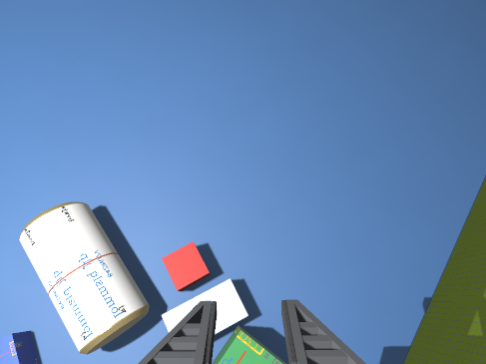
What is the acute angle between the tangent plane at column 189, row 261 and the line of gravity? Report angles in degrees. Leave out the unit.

90

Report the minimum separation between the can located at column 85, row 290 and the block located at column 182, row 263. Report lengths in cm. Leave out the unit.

2.8

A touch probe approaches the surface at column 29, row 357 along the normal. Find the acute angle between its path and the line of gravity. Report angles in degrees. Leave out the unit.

90

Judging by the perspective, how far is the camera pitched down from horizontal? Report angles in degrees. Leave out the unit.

73

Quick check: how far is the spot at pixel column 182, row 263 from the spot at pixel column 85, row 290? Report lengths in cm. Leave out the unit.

8.5

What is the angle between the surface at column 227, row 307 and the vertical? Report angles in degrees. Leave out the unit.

90

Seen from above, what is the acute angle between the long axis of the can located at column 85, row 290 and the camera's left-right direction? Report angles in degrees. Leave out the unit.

54

